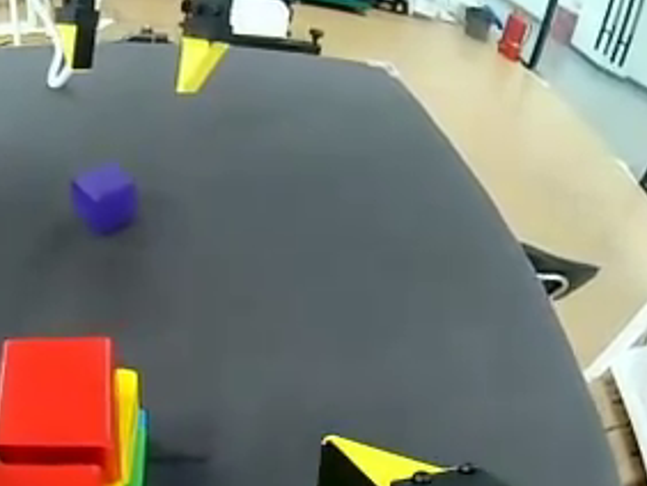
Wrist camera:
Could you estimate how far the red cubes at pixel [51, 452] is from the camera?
8.6 cm
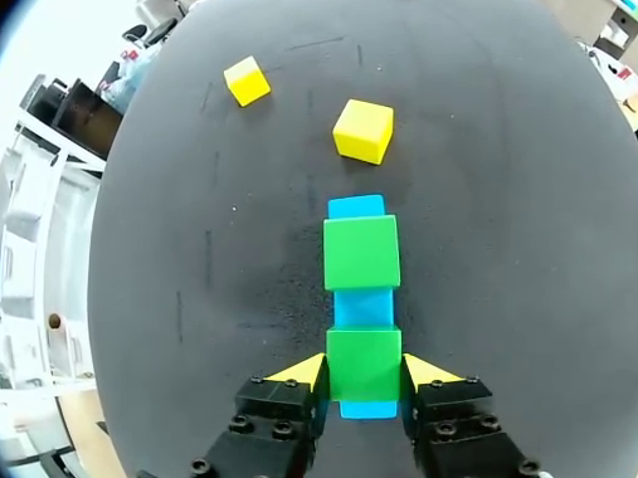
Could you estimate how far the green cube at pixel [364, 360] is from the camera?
10.4 cm
